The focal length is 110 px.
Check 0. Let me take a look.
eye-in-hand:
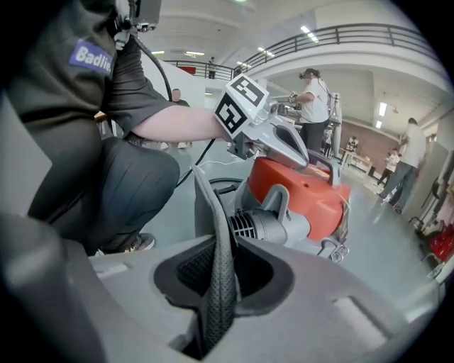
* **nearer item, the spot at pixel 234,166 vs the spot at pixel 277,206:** spot at pixel 277,206
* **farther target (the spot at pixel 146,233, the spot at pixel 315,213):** spot at pixel 146,233
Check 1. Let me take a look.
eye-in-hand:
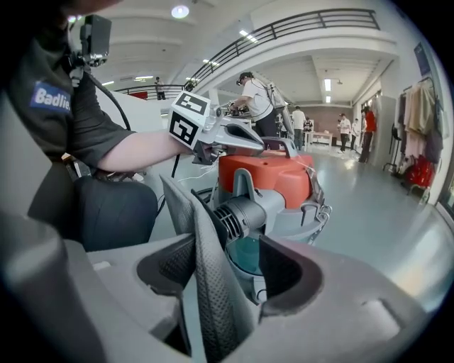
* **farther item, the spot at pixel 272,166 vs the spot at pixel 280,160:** spot at pixel 280,160
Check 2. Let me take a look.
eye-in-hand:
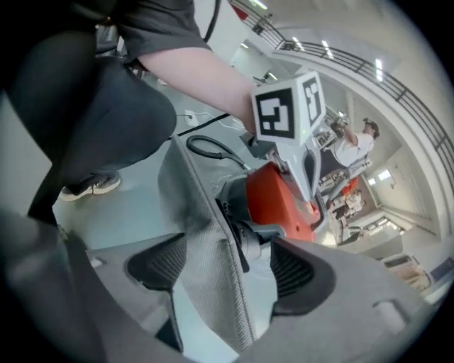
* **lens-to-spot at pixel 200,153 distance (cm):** 60.6
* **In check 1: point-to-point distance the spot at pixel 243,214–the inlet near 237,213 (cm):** 0.8
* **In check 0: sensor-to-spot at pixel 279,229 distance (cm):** 12.4
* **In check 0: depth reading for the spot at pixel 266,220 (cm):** 13.1
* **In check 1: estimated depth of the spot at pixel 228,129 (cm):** 21.9
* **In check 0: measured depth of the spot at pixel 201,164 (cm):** 131.8
